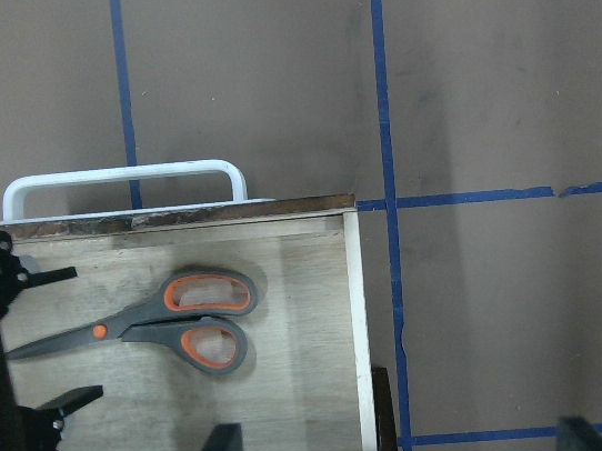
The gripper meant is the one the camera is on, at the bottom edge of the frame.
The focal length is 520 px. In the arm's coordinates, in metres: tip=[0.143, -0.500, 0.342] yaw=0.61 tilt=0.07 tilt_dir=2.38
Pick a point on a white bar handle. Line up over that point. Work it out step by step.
White bar handle: at (20, 187)
Going straight down, the gripper lands at: (378, 290)
Offset right in the picture ≈ -0.246 m
Offset up in the picture ≈ 0.096 m
Picture right, in the arm's axes = (cos(yaw), sin(yaw)) = (cos(0.61), sin(0.61)) = (0.820, 0.573)
Picture up, in the arm's axes = (-sin(yaw), cos(yaw)) = (-0.573, 0.820)
Move = offset right × picture right + offset up × picture up = -0.246 × (0.820, 0.573) + 0.096 × (-0.573, 0.820) = (-0.257, -0.062) m
New position = tip + move = (0.143, -0.500) + (-0.257, -0.062) = (-0.114, -0.562) m
Length of the move = √((-0.257)² + (-0.062)²) = 0.264 m
Already lined up (within 0.02 m)? 0.264 ≥ 0.02, so no
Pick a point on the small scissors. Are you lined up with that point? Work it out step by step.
Small scissors: at (176, 319)
Going straight down, the gripper lands at: (378, 290)
Offset right in the picture ≈ -0.152 m
Offset up in the picture ≈ -0.002 m
Picture right, in the arm's axes = (cos(yaw), sin(yaw)) = (cos(0.61), sin(0.61)) = (0.820, 0.573)
Picture up, in the arm's axes = (-sin(yaw), cos(yaw)) = (-0.573, 0.820)
Move = offset right × picture right + offset up × picture up = -0.152 × (0.820, 0.573) + (-0.002) × (-0.573, 0.820) = (-0.123, -0.089) m
New position = tip + move = (0.143, -0.500) + (-0.123, -0.089) = (0.020, -0.589) m
Length of the move = √((-0.123)² + (-0.089)²) = 0.152 m
Lined up (within 0.02 m)? 0.152 ≥ 0.02, so no
